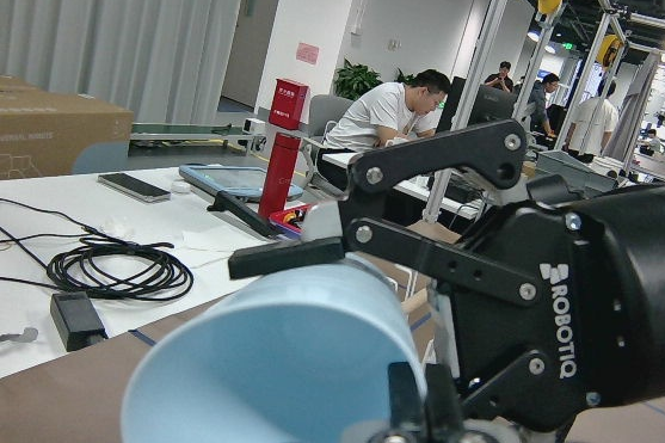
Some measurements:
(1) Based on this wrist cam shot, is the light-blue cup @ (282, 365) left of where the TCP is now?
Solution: yes
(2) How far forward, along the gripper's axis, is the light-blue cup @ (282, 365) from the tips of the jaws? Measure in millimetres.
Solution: approximately 30 millimetres
